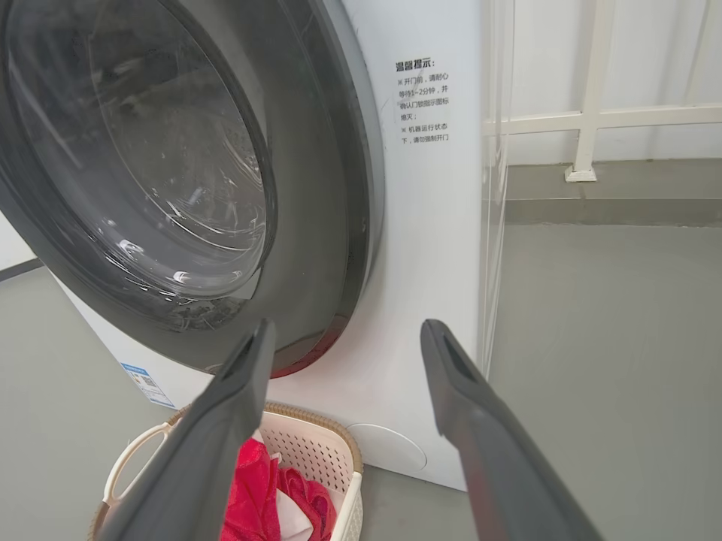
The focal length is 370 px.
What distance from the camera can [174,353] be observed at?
0.43 metres

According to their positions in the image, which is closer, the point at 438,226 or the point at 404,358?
the point at 438,226

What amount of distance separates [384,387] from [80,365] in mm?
805

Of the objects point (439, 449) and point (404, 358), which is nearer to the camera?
point (404, 358)

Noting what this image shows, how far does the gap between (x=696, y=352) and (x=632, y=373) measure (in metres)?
0.12

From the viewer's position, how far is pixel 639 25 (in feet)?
2.65

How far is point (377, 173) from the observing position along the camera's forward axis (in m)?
0.24

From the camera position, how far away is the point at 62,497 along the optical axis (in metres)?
0.55

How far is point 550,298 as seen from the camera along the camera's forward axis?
0.75 metres

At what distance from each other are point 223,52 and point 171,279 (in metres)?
0.29

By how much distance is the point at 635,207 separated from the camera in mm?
879

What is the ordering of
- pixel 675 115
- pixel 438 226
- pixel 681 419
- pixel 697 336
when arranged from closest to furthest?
pixel 438 226, pixel 681 419, pixel 697 336, pixel 675 115

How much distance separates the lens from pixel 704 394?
54.5 centimetres

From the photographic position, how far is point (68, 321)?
93.3cm

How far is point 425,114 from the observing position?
8.79 inches

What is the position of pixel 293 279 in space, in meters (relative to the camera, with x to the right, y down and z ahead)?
(-0.054, 0.008, 0.289)

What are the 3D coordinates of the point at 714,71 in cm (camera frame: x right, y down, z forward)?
(78.2, -44.1, 81.5)

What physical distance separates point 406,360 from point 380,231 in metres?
0.15

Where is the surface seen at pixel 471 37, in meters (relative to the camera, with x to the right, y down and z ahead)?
(0.058, -0.124, 0.195)

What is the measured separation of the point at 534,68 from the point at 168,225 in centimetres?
91.9

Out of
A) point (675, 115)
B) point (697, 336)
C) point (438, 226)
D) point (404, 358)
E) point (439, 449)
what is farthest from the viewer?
point (675, 115)

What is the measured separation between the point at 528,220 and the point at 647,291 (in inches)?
12.16

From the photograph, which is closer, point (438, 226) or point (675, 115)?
point (438, 226)
